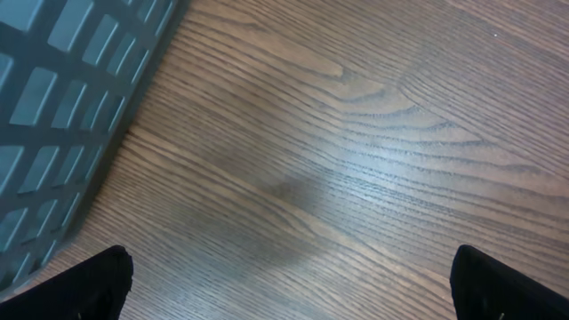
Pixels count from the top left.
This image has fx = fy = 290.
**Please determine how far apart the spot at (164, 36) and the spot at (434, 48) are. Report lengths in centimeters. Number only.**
22.0

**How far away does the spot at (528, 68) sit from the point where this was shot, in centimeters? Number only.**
24.1

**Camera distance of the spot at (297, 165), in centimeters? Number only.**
24.1

